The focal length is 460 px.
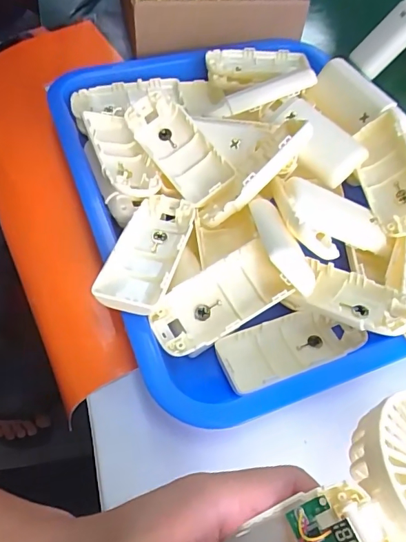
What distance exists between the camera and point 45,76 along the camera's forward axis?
0.537 metres

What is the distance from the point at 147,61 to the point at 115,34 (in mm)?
155

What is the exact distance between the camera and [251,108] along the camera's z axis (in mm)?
415

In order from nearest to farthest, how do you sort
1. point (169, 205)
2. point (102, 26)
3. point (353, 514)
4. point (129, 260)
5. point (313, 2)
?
point (353, 514) < point (129, 260) < point (169, 205) < point (102, 26) < point (313, 2)

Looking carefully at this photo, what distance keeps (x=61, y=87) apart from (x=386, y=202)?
320 mm

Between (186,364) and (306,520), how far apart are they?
14.6cm

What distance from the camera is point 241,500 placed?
0.203 metres

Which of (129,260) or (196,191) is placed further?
(196,191)

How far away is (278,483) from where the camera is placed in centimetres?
21.2

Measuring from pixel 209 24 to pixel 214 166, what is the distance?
235 mm

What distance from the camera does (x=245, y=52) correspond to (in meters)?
0.488

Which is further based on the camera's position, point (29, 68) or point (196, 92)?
point (29, 68)

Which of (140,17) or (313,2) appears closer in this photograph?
(140,17)

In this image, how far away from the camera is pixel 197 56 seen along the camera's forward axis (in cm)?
49.0

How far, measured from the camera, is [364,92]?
43.0cm

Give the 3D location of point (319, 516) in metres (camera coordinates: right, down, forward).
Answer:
(0.051, 0.107, 0.196)

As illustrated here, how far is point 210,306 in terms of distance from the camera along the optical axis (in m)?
0.321

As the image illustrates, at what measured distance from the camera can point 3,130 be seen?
1.648 feet

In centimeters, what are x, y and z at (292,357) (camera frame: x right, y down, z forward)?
(6.5, 6.3, 33.2)

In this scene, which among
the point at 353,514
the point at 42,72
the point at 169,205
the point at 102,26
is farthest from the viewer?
the point at 102,26

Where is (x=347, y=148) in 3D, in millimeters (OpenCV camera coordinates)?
(121, -102, 385)

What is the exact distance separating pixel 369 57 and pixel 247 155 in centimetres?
29.2
